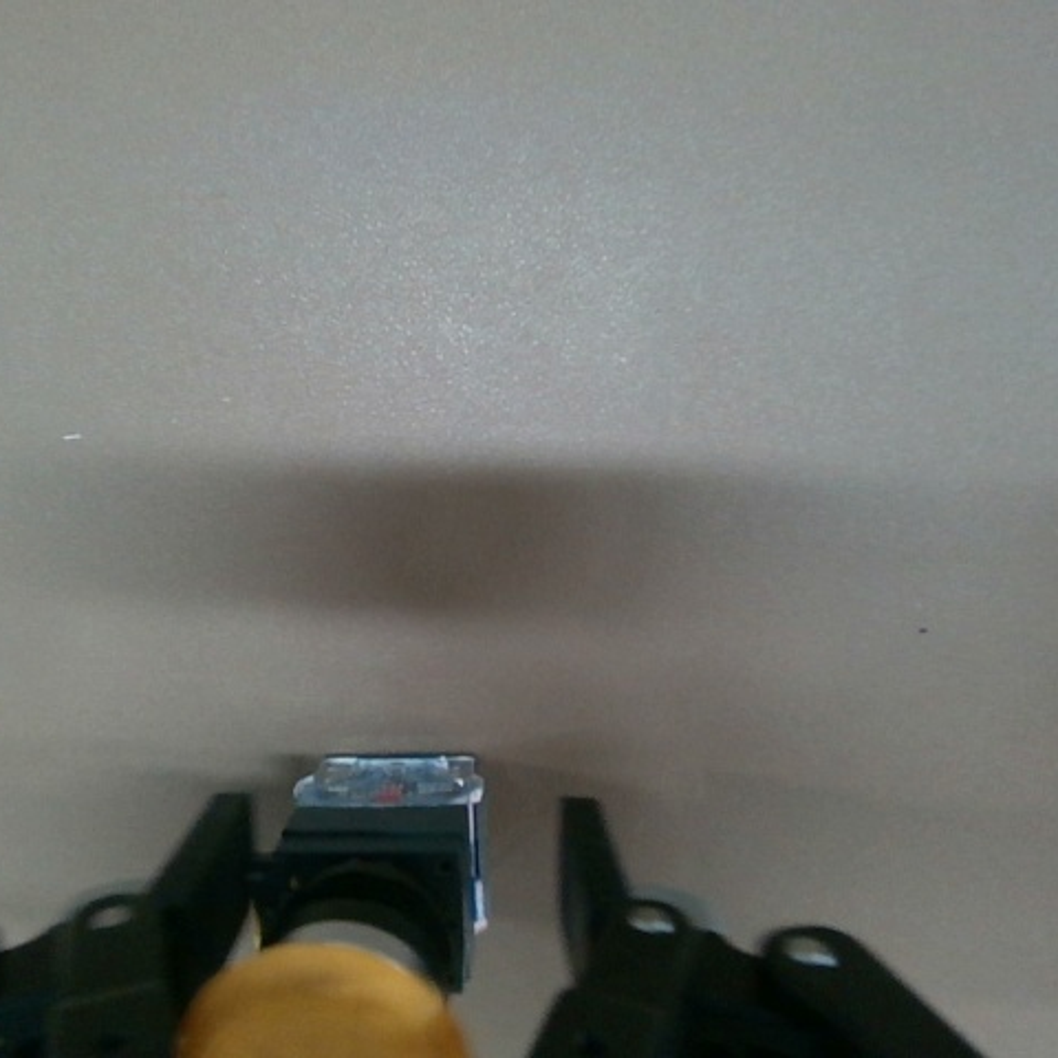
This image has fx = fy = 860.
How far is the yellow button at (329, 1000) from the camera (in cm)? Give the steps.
True size ≈ 3.2 cm
Edges: (192, 1000), (444, 1000)
Apparent size = 444 - 192 = 252 px
Depth = focal length × true size / apparent size = 860 × 3.2 / 252 = 10.9 cm
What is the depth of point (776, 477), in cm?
17.0
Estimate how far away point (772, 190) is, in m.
0.163
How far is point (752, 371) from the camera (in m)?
0.168
